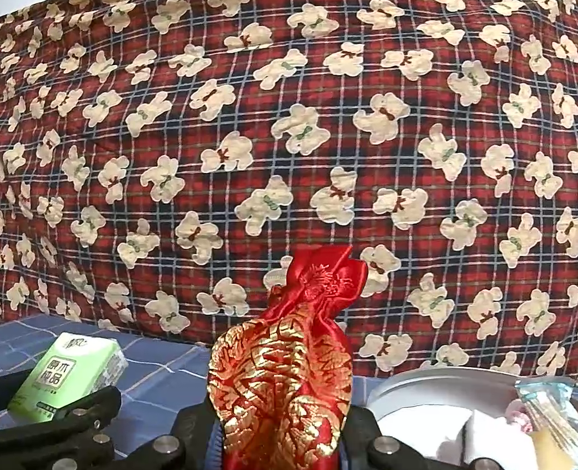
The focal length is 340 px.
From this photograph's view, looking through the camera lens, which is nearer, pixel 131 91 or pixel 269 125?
pixel 269 125

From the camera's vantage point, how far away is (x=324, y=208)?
1.488 ft

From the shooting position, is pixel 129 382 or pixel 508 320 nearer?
pixel 129 382

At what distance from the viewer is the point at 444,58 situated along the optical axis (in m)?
0.413

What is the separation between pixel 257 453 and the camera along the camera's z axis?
0.078 metres

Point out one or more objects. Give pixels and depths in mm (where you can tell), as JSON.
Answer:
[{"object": "round metal basin", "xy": [413, 392], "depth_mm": 327}, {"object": "clear wrapped packet", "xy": [552, 414]}]

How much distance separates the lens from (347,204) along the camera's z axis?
45.1 centimetres

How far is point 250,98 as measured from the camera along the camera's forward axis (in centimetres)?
46.0

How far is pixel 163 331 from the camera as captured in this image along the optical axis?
50.6 centimetres

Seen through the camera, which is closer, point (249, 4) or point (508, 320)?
point (508, 320)

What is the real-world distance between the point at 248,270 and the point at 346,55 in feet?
1.137

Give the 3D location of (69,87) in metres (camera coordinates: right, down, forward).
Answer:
(-0.415, -0.308, 0.522)

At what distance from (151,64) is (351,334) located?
1.798ft

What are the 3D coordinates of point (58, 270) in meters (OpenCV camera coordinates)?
(-0.440, 0.052, 0.546)

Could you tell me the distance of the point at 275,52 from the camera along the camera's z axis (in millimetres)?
475

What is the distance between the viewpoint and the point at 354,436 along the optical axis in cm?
7.7

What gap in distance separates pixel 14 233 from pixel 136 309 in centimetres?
39.4

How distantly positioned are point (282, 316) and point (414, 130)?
40.1 centimetres
